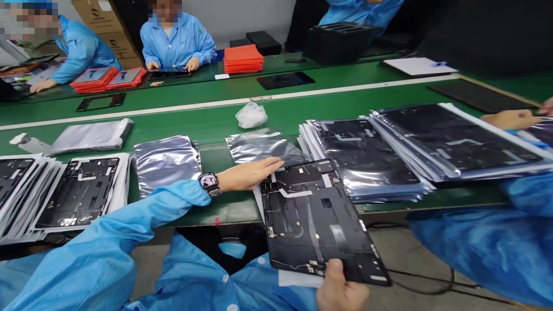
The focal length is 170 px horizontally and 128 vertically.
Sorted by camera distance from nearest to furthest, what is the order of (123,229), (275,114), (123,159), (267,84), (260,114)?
(123,229)
(123,159)
(260,114)
(275,114)
(267,84)

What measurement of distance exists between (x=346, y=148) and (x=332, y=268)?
0.363 meters

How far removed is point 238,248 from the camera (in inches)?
24.10

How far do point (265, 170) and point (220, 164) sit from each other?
20.0 cm

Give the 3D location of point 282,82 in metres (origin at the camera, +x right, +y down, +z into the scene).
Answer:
(0.029, -0.511, 0.942)

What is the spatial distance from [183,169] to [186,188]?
6.83 inches

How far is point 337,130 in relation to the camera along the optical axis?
572 mm

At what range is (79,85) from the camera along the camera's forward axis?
618mm

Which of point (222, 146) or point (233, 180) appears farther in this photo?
point (222, 146)

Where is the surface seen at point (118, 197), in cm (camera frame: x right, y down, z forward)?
(-42.5, 16.0, 34.6)

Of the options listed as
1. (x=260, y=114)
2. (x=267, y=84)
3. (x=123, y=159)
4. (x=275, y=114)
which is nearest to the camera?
(x=123, y=159)

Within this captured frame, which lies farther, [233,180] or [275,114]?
[275,114]

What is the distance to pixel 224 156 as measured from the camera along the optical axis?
0.527 m

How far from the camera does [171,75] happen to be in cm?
91.2

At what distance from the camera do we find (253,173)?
1.159 feet

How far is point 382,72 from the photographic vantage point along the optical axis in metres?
1.155

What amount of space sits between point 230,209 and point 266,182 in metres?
0.149

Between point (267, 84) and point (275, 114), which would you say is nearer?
point (275, 114)

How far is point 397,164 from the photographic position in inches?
21.38

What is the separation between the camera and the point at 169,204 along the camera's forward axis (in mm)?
268

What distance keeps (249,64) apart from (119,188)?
100.7cm

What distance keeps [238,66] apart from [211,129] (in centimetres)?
60.1

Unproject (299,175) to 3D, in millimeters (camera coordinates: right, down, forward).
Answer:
(48, 61, 420)
